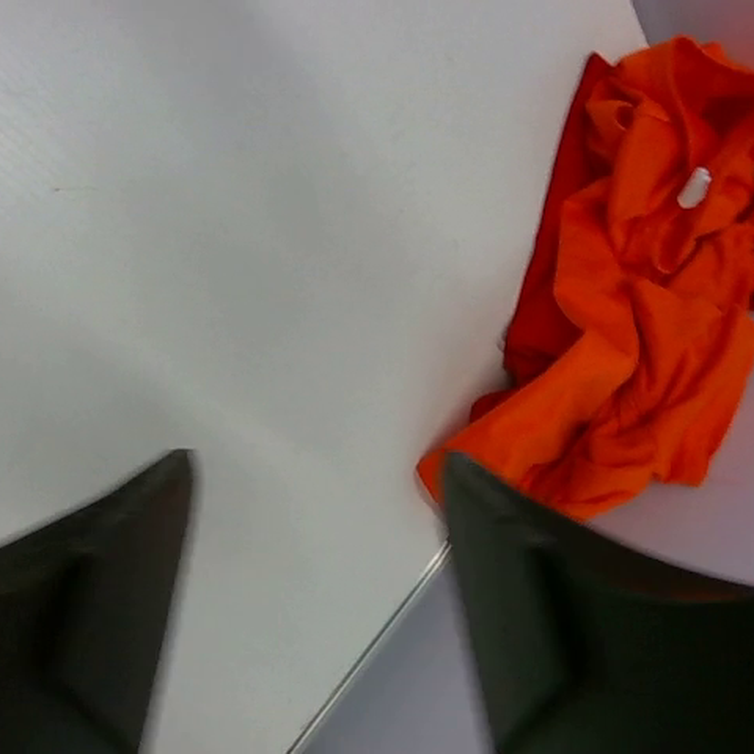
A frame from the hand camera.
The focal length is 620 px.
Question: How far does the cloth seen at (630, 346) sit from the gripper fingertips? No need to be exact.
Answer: The fingertips are 0.38 m from the cloth seen at (630, 346).

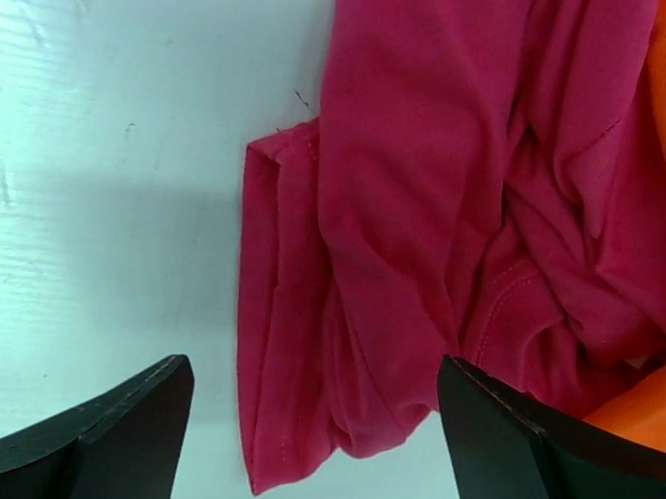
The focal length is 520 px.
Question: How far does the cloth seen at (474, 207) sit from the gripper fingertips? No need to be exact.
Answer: The fingertips are 0.08 m from the cloth seen at (474, 207).

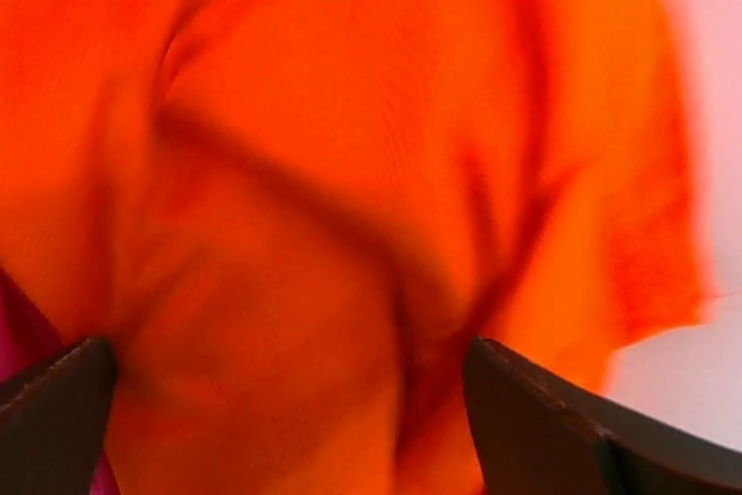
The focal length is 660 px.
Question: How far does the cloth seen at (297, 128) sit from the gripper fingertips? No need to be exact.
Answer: The fingertips are 0.05 m from the cloth seen at (297, 128).

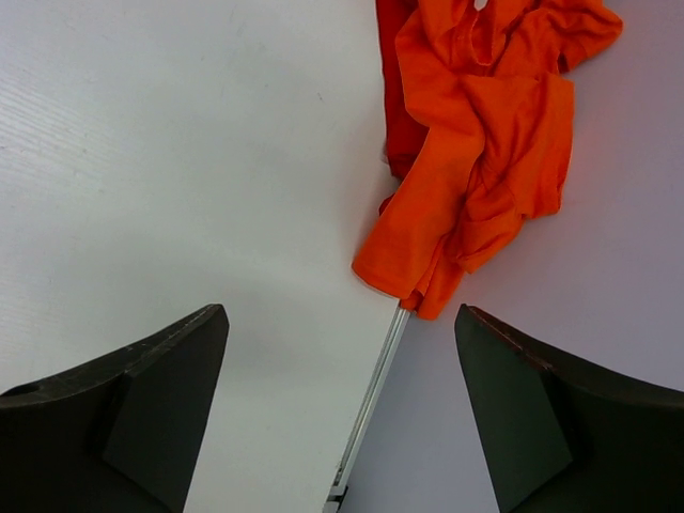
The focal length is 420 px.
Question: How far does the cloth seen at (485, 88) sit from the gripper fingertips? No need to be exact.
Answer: The fingertips are 0.35 m from the cloth seen at (485, 88).

